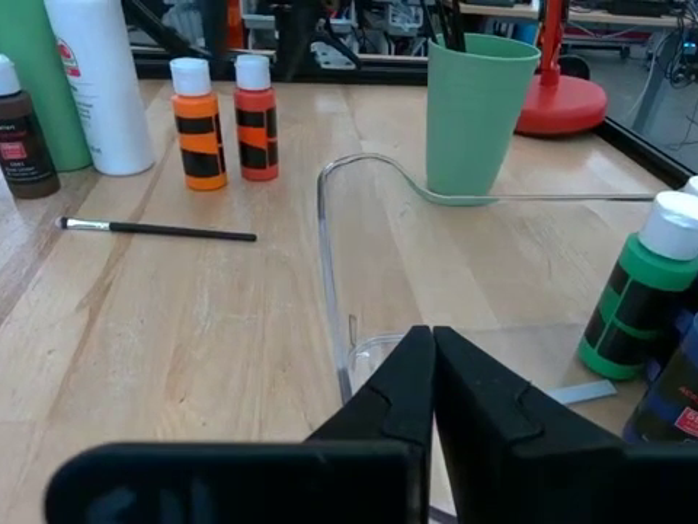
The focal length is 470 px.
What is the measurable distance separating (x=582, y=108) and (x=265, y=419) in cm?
49.5

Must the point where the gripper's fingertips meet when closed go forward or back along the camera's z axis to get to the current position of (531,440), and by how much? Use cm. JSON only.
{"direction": "back", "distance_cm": 5.2}

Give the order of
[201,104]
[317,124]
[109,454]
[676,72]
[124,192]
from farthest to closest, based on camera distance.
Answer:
[676,72], [317,124], [124,192], [201,104], [109,454]

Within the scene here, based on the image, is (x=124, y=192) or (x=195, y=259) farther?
(x=124, y=192)

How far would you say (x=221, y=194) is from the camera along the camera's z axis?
40.3cm

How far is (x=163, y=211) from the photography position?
0.375 metres

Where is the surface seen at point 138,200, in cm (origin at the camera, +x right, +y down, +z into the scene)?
(-16.6, -4.9, 38.8)

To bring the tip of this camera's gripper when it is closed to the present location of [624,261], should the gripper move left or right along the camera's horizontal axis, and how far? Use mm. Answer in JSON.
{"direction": "right", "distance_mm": 116}

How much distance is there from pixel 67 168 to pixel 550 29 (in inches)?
20.06

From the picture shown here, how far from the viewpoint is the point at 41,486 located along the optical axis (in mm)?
200

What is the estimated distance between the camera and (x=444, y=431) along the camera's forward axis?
3.55 inches

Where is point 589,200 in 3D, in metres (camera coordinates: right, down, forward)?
(0.221, -0.057, 0.417)

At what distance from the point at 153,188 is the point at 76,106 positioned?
0.289ft

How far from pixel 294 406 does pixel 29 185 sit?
0.950 feet

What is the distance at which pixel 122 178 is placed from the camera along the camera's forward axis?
41.6 centimetres

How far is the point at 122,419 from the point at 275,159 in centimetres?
25.9

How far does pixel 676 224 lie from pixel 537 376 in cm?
10.4

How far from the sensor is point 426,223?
37.6 centimetres

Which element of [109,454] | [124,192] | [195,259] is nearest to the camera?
[109,454]

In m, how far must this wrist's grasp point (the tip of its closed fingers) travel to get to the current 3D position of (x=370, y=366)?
0.152

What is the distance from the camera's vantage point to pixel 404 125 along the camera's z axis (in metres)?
0.549

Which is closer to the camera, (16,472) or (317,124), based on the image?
(16,472)

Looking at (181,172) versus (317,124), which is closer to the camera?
(181,172)

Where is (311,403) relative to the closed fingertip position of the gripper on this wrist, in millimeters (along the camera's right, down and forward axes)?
(-37, 51, 127)

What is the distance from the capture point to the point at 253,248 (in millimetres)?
341

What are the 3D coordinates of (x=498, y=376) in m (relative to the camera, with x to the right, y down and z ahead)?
(0.025, 0.019, 0.076)

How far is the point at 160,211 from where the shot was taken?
1.231ft
